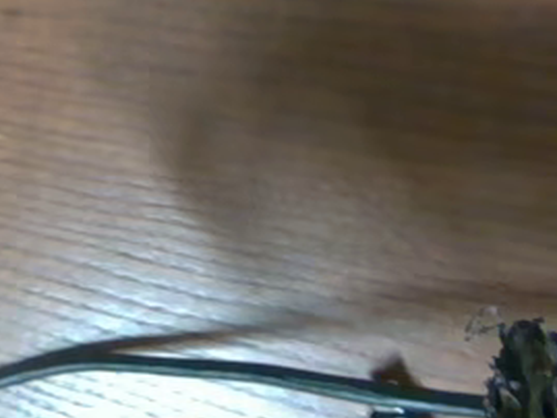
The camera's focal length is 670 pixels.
Give the depth of point column 179, row 216 relative to the camera. [cm]
17.4 cm.
What distance is point column 369, row 226 from the camera at, in cm?
That's 17.0 cm.
Depth to point column 384, row 367, please. [cm]
The depth is 17.1 cm.
How far does point column 433, row 288 lie from the point of view of this shot, in cm?
Roughly 16.9 cm.
